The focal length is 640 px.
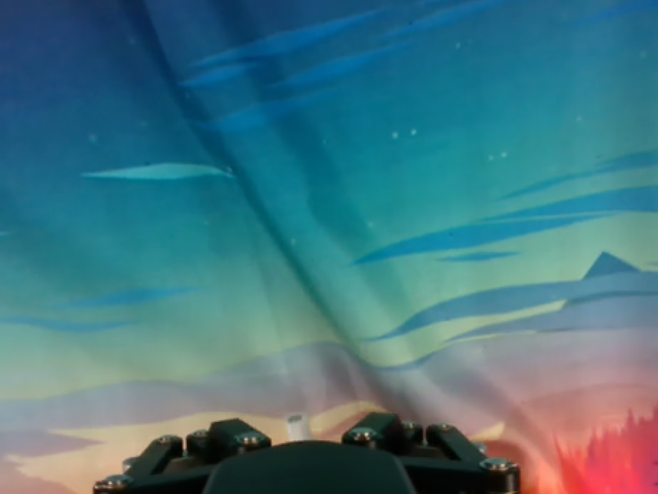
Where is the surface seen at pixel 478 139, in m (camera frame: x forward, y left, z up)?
(0.285, -0.066, 0.047)

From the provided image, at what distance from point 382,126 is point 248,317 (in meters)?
0.11

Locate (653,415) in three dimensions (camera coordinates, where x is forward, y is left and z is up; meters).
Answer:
(0.336, -0.168, -0.087)

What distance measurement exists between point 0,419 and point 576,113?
298 millimetres

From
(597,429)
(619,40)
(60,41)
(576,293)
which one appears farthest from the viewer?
(597,429)

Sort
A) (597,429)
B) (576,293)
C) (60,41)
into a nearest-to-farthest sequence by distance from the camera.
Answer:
(60,41) < (576,293) < (597,429)

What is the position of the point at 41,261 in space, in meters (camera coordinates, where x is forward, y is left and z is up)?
(0.278, 0.126, -0.006)

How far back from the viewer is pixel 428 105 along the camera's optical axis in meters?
0.28

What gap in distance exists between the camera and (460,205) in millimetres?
293

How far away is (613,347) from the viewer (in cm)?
32.3

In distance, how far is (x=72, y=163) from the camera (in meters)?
0.27

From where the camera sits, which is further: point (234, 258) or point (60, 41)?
point (234, 258)

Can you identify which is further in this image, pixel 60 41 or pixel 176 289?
pixel 176 289

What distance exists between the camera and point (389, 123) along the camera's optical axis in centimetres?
27.8

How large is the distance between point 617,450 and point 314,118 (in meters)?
0.24

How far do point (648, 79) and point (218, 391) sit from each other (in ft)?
0.79

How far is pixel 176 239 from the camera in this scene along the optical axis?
28.2cm

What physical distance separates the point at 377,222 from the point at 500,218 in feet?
0.19

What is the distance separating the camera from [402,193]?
0.944 feet

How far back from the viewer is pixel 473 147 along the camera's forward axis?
28.6cm

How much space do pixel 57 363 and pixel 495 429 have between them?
0.712ft

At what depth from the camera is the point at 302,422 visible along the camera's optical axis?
1.032 ft
